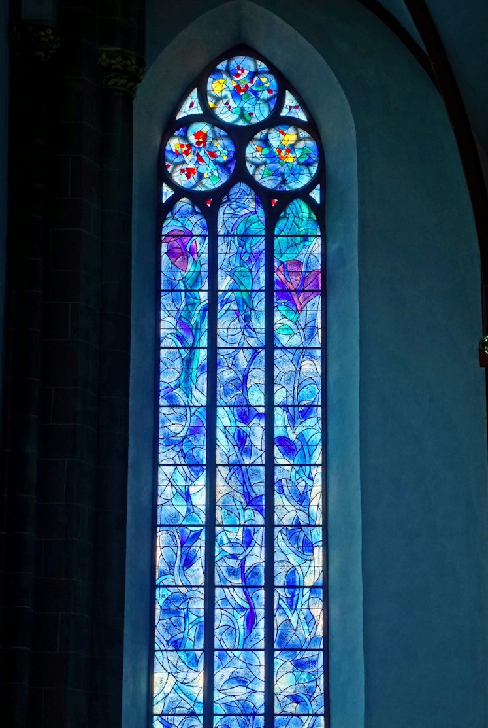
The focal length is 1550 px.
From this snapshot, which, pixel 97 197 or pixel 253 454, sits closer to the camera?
pixel 97 197

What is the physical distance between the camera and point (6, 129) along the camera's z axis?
10.7 meters

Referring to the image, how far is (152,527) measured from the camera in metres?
15.8

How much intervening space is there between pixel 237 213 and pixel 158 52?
193 cm

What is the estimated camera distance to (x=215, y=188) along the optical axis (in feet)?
55.8

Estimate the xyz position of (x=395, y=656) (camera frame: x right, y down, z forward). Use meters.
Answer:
(1.46, 2.82, 14.96)

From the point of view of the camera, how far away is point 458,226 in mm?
16244

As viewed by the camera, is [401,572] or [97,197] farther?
[401,572]

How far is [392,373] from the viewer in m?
15.8

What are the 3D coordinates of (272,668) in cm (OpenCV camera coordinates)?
(29, 303, 1544)

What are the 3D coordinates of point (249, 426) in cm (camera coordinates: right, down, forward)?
(6, 65, 1615)

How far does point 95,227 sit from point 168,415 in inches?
218

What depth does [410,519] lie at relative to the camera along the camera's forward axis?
1538cm

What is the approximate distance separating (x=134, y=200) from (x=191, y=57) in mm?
1845

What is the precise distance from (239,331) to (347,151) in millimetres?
2280

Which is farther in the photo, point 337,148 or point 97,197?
point 337,148

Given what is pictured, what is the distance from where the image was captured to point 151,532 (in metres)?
15.8

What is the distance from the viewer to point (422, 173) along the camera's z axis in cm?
1644

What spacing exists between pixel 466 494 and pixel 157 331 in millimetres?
3691

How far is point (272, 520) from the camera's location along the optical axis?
1587 centimetres

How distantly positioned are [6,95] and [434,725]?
7485 millimetres
